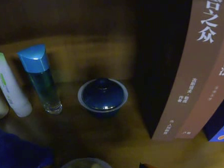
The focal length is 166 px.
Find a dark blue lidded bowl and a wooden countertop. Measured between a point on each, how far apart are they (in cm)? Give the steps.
Dark blue lidded bowl: pixel (102, 96), depth ~ 23.7 cm
Wooden countertop: pixel (201, 163), depth ~ 19.8 cm
Gap across the image ~ 18.8 cm
Depth gap = 23.7 - 19.8 = 3.9 cm
Straight-line distance = sqrt(gap across the image**2 + depth gap**2) = sqrt(18.8**2 + 3.9**2) = 19.2 cm
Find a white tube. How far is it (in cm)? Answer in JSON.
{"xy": [9, 84], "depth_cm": 23.1}
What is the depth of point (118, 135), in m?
0.247
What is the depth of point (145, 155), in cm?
22.0
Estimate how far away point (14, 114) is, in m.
0.291
